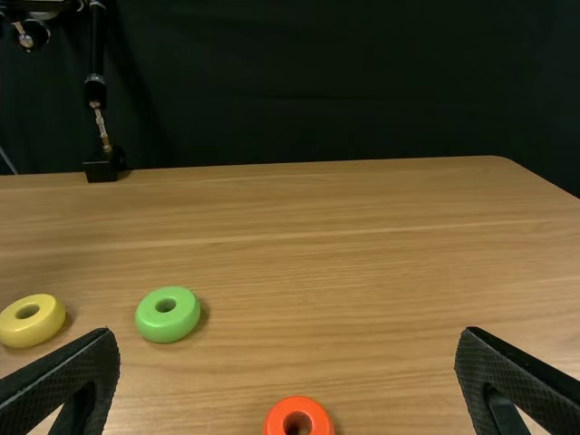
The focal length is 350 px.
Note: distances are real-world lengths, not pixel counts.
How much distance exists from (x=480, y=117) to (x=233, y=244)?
0.564 metres

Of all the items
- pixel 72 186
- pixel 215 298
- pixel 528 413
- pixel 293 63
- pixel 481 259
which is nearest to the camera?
pixel 528 413

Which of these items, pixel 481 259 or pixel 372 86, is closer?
pixel 481 259

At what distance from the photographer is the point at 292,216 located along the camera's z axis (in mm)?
461

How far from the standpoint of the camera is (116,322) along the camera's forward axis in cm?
30.7

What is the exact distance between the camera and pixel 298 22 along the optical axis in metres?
0.597

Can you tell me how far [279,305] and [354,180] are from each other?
0.293m

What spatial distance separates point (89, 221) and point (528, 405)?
49.3cm

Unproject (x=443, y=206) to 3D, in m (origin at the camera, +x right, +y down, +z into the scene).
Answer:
(0.219, -0.018, 0.483)

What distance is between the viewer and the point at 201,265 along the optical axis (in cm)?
37.5

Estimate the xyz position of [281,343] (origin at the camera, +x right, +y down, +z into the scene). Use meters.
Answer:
(-0.002, 0.101, 0.285)

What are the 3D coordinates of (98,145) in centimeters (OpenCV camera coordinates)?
(-35.8, -14.2, 67.3)

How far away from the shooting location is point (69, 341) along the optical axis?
29.0cm

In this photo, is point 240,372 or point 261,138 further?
point 261,138

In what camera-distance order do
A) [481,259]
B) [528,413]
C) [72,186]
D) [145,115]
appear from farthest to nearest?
[145,115], [72,186], [481,259], [528,413]

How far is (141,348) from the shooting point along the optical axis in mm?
283

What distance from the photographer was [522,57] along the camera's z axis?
0.628 metres

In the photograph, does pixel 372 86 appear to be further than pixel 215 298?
Yes

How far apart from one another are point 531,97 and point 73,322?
2.665ft

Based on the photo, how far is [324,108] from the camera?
0.668 m

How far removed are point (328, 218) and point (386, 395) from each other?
0.803ft

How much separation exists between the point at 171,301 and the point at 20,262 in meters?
0.211

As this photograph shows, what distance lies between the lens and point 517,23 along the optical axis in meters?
0.601
